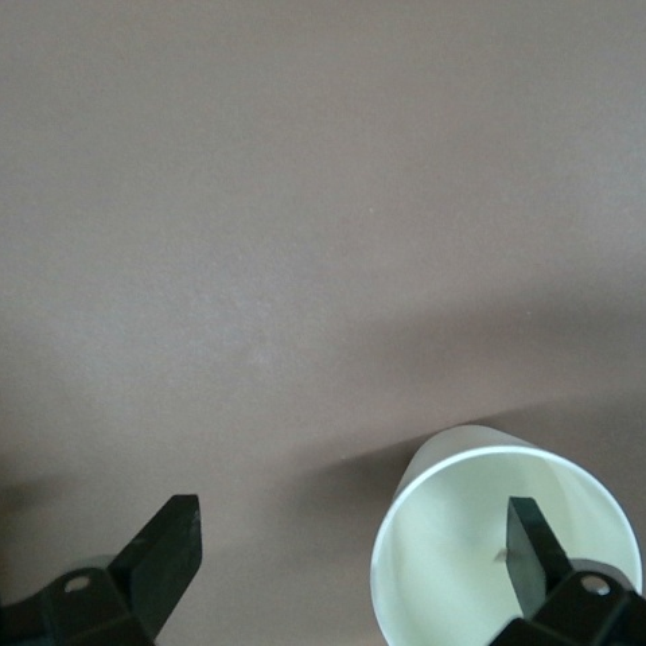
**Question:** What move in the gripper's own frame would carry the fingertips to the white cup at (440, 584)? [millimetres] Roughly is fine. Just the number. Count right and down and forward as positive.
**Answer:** +31, +41, +35

